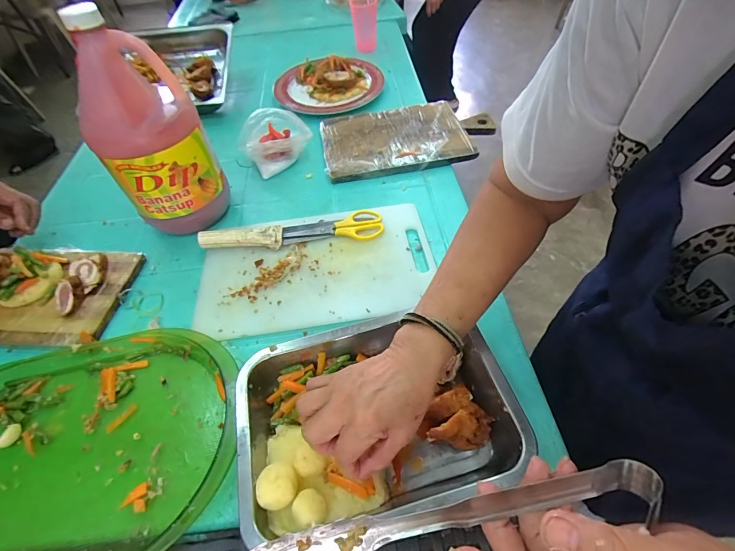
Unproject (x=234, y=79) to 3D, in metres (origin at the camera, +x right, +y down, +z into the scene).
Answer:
(-0.322, -0.477, 0.884)

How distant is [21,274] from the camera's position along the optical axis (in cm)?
48.7

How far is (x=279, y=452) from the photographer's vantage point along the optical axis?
34.7 cm

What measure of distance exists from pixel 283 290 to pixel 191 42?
0.765 meters

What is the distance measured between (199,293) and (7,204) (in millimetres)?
327

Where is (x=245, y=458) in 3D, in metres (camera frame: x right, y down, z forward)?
(-0.110, 0.164, 0.326)

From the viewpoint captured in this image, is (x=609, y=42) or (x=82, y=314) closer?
(x=609, y=42)

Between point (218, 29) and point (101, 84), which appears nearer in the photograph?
point (101, 84)

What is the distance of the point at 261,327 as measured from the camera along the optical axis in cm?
46.1

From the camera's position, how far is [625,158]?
24.6 centimetres

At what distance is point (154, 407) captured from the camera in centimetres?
40.6

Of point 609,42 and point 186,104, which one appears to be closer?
point 609,42

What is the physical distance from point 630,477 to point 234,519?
0.327 meters

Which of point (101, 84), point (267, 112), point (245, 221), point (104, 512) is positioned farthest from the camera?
point (267, 112)

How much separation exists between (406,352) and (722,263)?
8.56 inches

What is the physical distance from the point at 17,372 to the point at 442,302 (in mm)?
506

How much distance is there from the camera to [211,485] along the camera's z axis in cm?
33.3

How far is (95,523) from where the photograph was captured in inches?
13.43

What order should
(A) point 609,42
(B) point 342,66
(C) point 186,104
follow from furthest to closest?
(B) point 342,66
(C) point 186,104
(A) point 609,42

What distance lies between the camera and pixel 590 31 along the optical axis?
0.218m

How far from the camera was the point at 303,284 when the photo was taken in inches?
19.60

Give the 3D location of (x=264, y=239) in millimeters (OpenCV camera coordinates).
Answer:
(-152, -53, 538)

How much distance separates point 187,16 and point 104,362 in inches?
45.69
